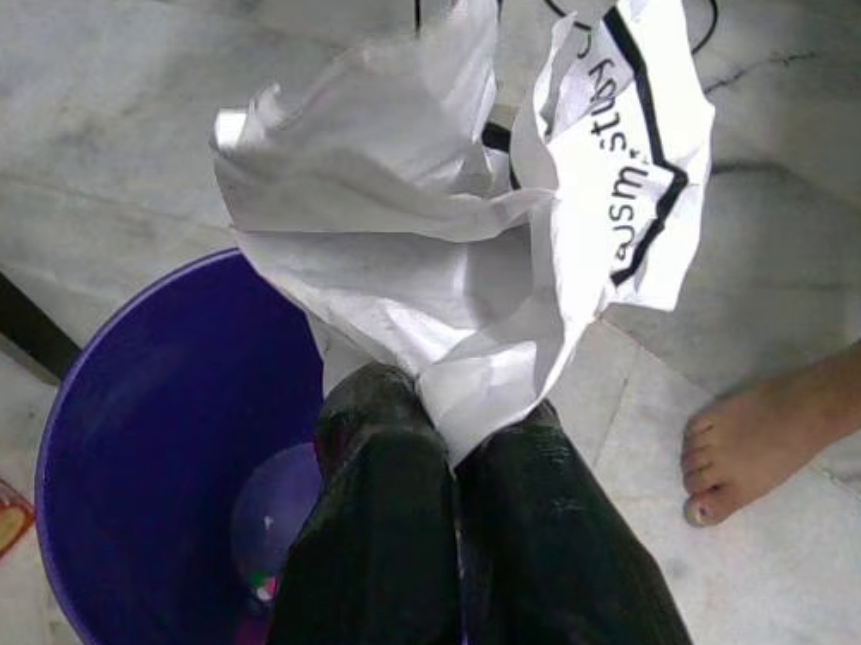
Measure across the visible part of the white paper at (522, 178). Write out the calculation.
True size ≈ 7.0 cm
Endpoints: (303, 308), (695, 77)
Size in pixels = √((695 − 303)² + (308 − 77)²) = 455 px
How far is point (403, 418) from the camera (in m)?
0.074
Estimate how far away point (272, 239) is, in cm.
10.4
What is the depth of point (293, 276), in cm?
10.4
